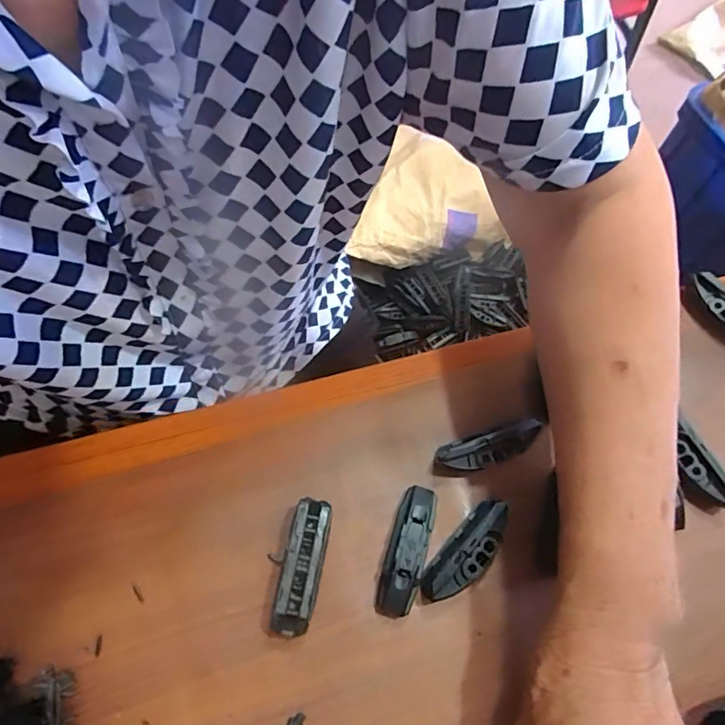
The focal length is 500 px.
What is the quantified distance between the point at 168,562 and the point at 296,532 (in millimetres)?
78

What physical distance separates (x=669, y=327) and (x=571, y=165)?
9.0 cm

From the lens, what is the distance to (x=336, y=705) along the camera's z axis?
0.890 feet

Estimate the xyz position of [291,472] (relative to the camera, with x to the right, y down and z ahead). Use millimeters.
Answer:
(-46, 71, 321)

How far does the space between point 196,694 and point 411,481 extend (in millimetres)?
167

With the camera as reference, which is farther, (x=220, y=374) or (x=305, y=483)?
(x=220, y=374)

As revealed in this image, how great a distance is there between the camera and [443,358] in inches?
14.28

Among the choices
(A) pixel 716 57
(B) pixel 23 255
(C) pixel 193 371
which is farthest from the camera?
(A) pixel 716 57

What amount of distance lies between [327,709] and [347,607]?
0.051m

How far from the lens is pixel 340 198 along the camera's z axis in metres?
0.320

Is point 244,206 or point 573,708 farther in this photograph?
point 244,206

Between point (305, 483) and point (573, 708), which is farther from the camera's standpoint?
point (305, 483)

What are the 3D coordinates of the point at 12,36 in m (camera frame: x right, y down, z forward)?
(-0.113, -0.105, 0.162)

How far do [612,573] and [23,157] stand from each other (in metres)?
0.312

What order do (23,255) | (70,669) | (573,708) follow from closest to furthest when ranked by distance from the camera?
(573,708) → (23,255) → (70,669)

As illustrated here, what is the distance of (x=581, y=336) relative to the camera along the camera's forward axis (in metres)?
0.246

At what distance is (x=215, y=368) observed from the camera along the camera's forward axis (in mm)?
390

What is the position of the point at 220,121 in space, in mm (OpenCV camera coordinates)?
(-70, -119, 246)

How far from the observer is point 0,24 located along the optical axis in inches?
6.23

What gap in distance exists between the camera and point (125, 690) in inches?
10.62

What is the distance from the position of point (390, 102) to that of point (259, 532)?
0.252 meters

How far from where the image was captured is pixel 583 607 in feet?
0.728

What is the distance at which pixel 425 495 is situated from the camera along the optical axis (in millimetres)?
311
